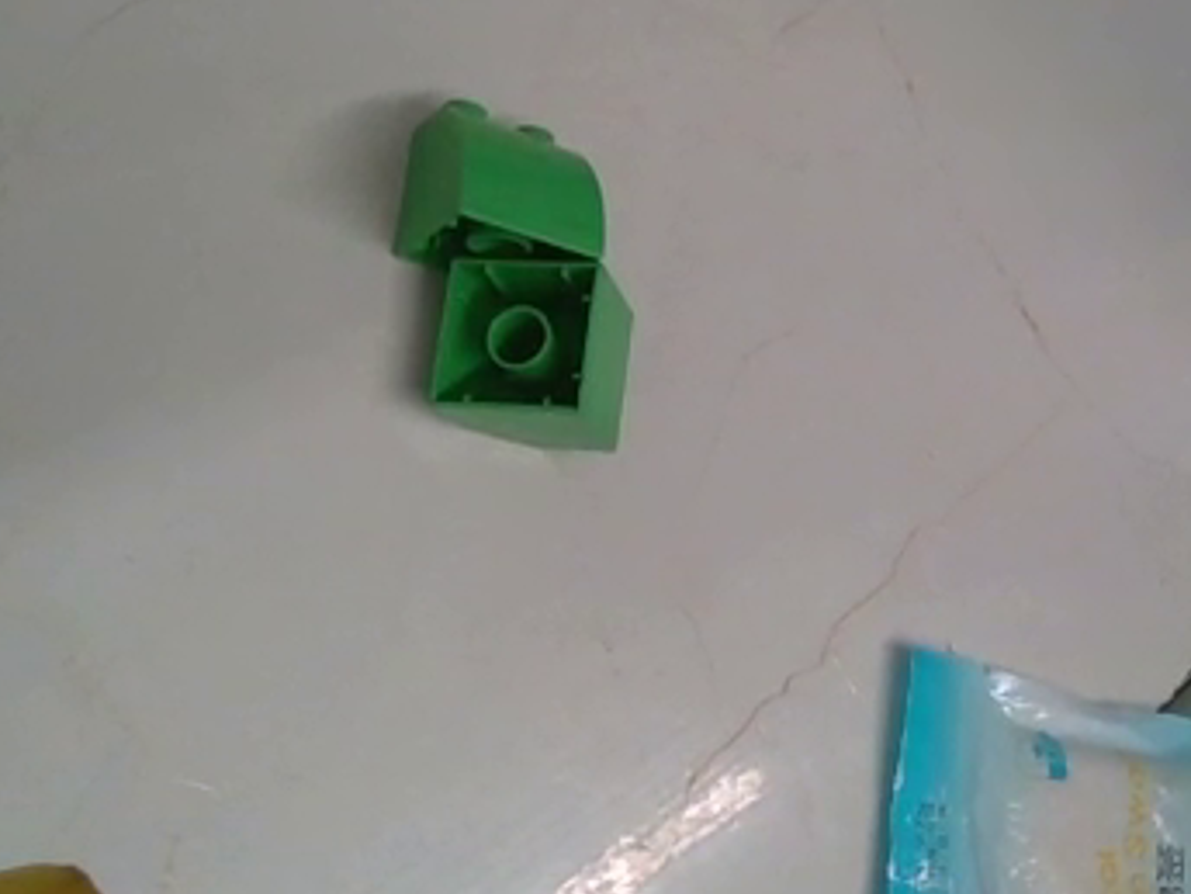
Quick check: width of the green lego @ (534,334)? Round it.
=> roughly 0.04 m
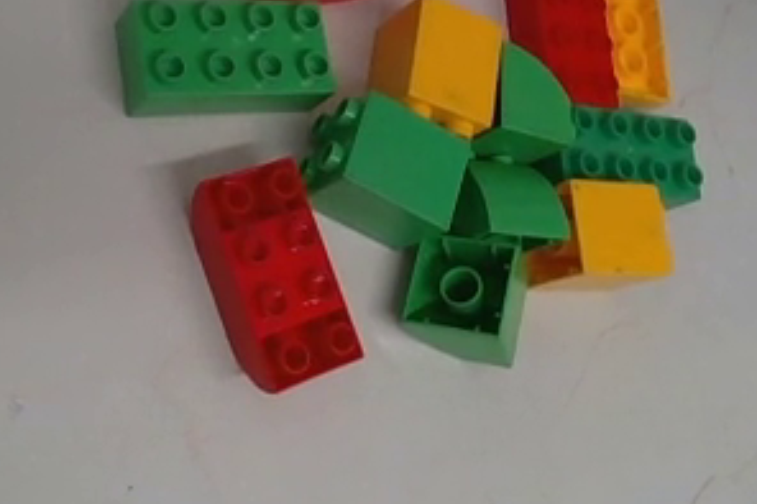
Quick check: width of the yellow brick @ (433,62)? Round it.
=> roughly 0.04 m
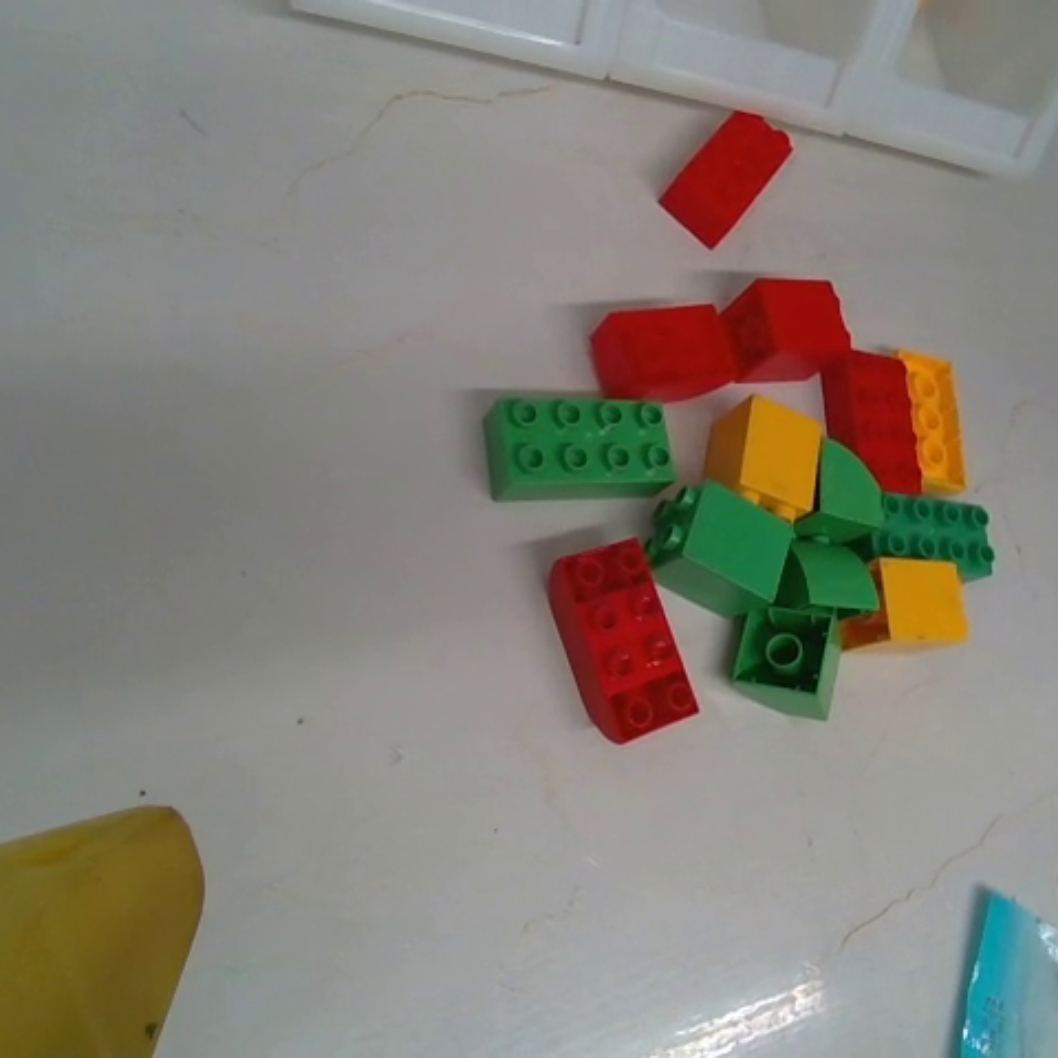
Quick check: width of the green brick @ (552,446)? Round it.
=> roughly 0.03 m
